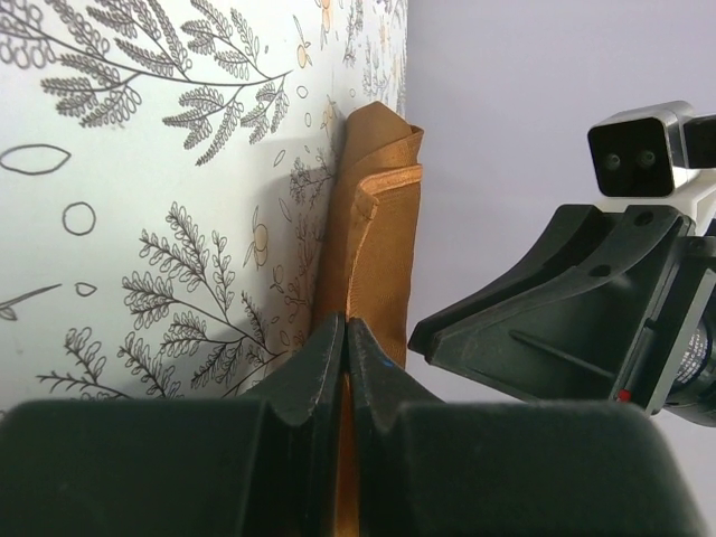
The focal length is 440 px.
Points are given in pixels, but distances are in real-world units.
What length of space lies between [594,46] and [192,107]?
1.544ft

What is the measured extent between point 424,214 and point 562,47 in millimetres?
216

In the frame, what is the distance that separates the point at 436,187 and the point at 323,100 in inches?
12.85

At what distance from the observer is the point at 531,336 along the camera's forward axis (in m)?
0.177

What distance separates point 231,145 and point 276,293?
5.6 cm

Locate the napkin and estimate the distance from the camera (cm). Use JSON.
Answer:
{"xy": [375, 224], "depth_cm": 17.0}

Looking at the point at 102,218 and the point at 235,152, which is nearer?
the point at 102,218

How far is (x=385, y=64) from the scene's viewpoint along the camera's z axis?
323mm

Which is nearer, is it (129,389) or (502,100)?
(129,389)

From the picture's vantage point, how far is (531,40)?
0.441 m

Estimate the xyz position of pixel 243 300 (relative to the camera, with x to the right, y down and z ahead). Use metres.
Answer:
(-0.031, 0.008, 0.130)

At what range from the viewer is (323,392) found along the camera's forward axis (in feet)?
0.271

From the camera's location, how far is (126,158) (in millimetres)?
81

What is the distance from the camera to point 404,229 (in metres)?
0.185

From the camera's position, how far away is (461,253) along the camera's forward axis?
0.510m

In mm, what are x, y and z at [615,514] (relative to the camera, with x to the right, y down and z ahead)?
(18, 16, 29)

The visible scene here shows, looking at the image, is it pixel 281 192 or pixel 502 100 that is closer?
pixel 281 192

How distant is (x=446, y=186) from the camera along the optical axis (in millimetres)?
495
